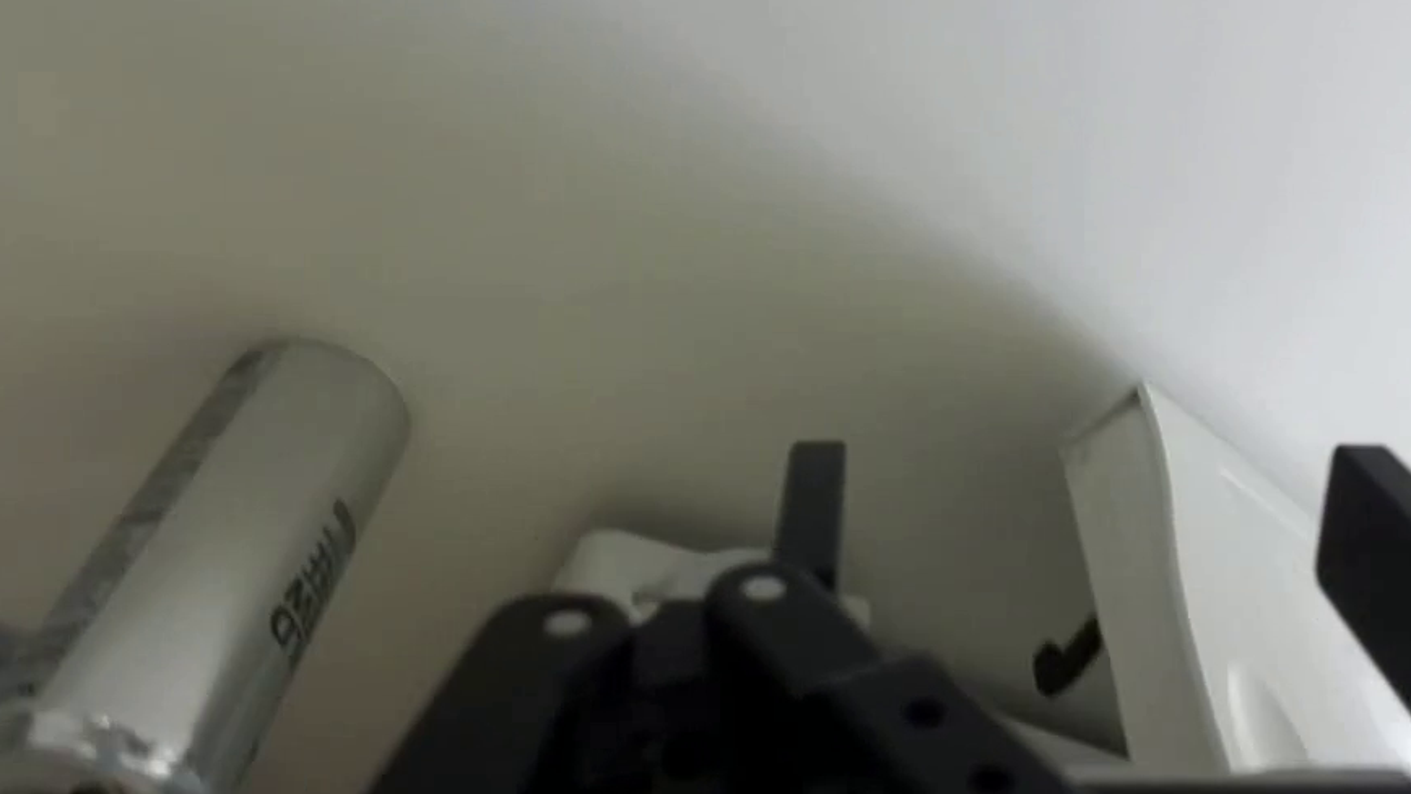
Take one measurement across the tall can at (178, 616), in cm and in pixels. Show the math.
True size: about 5.6 cm
Edge pixels: (89, 558), (285, 686)
Size in the image = sqrt((285 - 89)^2 + (686 - 558)^2) = 234 px
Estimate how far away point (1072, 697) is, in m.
0.452
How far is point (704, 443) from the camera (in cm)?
38.6
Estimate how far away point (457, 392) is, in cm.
37.4
